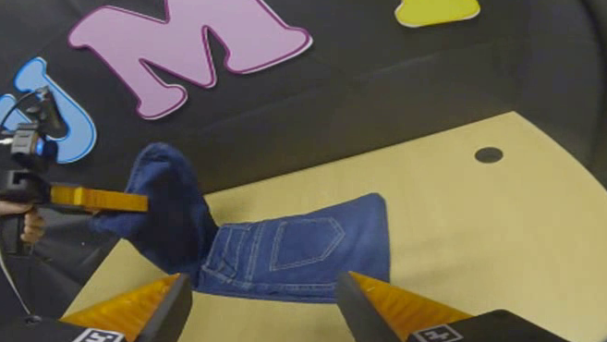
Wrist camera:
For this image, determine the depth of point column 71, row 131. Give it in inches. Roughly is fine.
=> 21
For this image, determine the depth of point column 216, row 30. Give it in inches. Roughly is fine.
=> 18
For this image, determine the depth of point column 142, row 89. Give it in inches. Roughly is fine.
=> 21
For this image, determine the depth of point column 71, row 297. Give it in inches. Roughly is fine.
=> 33
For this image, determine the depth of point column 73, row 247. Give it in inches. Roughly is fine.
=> 29
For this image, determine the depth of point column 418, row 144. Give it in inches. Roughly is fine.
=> 23
